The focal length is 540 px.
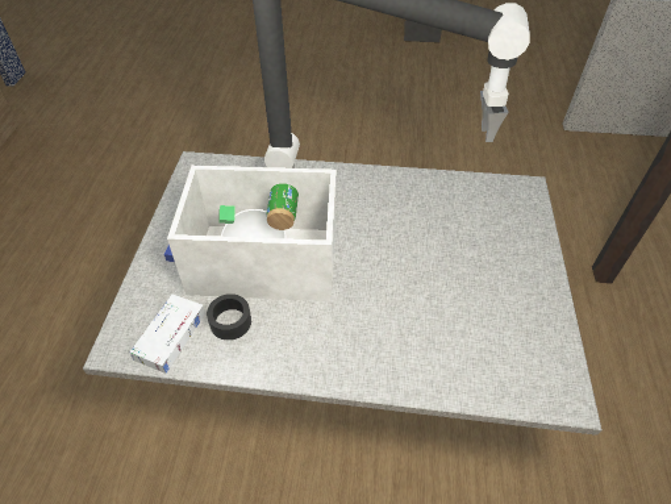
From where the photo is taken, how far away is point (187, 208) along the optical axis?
132.9 cm

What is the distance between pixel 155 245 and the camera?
1504mm

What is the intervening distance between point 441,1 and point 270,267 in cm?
69.8

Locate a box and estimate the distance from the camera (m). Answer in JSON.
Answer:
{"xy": [167, 333], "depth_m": 1.272}

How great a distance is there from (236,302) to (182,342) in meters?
0.162

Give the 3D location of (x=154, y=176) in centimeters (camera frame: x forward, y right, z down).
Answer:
(267.8, -91.7, -37.9)

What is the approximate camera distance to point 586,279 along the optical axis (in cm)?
228.6

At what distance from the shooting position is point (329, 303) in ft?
4.538

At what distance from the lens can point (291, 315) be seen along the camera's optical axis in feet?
4.454

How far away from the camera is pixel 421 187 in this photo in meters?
1.670

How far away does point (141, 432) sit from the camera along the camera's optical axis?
1828mm

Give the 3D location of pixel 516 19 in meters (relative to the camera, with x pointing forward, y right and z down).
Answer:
(1.130, 0.375, -0.484)

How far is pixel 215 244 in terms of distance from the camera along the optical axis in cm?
123.3

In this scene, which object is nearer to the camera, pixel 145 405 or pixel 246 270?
pixel 246 270

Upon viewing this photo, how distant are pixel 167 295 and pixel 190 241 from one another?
23.6cm

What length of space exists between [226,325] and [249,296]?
0.423 ft

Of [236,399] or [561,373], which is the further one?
[236,399]

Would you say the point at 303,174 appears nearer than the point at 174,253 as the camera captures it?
No

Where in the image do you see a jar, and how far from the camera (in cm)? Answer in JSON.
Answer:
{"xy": [282, 207], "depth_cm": 130.9}
